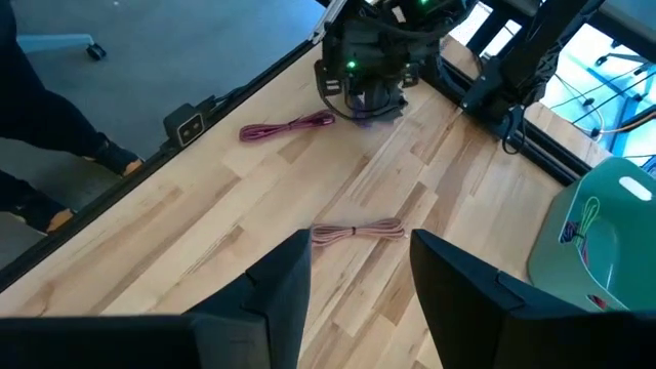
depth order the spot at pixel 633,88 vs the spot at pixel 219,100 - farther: spot at pixel 633,88
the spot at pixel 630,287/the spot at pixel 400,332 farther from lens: spot at pixel 630,287
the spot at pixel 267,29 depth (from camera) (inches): 71
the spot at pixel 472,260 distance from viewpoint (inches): 3
